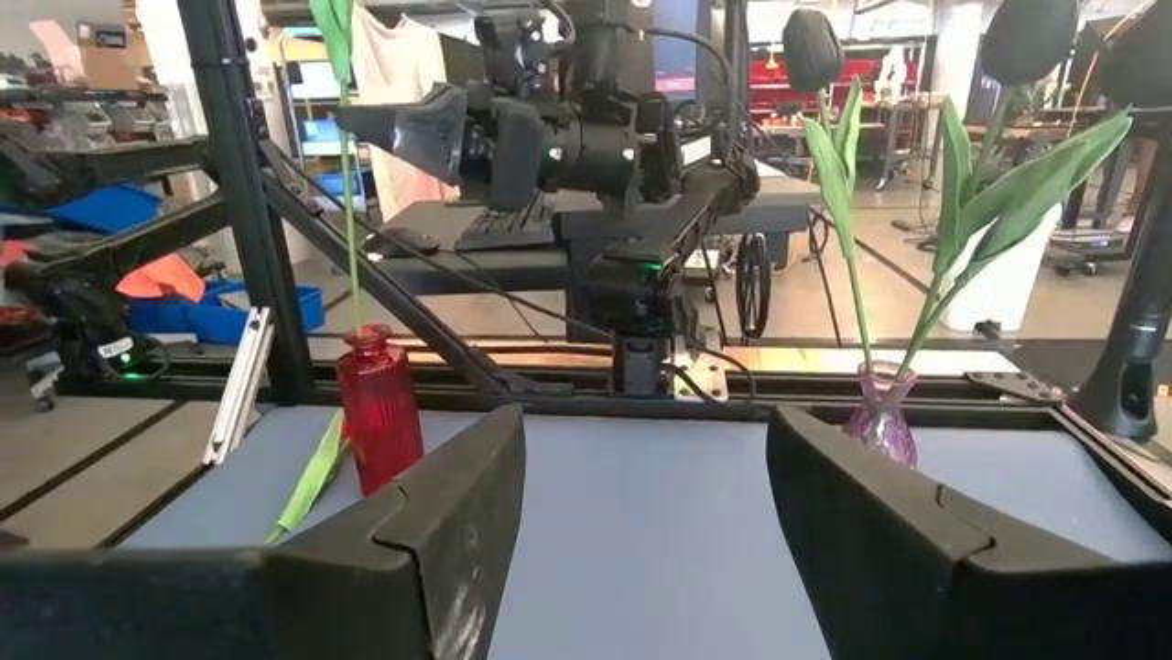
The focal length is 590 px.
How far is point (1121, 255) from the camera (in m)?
3.50
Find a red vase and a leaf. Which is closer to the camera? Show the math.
Red vase: pixel (385, 431), depth ≈ 44.3 cm
Leaf: pixel (958, 147), depth ≈ 30.7 cm
Compare the depths: 30.7 < 44.3
Closer: leaf
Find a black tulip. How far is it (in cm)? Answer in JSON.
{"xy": [1028, 43], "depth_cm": 25.0}
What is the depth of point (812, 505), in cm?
8.7
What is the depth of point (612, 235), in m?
0.89
